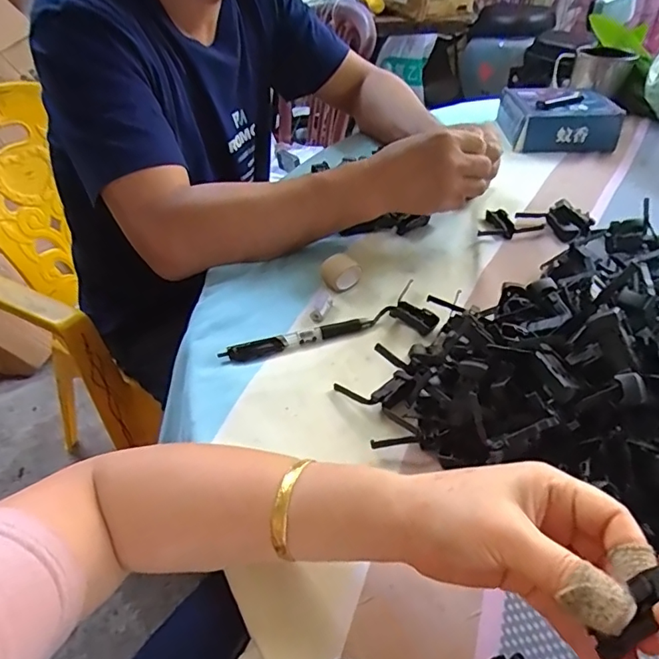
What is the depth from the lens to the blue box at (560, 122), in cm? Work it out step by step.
Opposite edges: (496, 118), (624, 118)
Physical size across the view ≈ 19.9 cm
Size in pixels = 624 - 496 = 128 px
Focal length ≈ 510 px
Distance = focal length · physical size / size in pixels = 510 · 19.9 / 128 = 79.3 cm
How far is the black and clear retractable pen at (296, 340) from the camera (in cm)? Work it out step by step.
Opposite edges: (218, 357), (376, 320)
Physical size across the view ≈ 14.6 cm
Size in pixels = √((376 - 218)² + (357 - 320)²) = 162 px
Distance = focal length · physical size / size in pixels = 510 · 14.6 / 162 = 46.0 cm
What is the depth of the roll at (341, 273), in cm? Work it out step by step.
Opposite edges: (320, 273), (361, 273)
Physical size across the view ≈ 4.2 cm
Size in pixels = 361 - 320 = 41 px
Distance = focal length · physical size / size in pixels = 510 · 4.2 / 41 = 52.2 cm
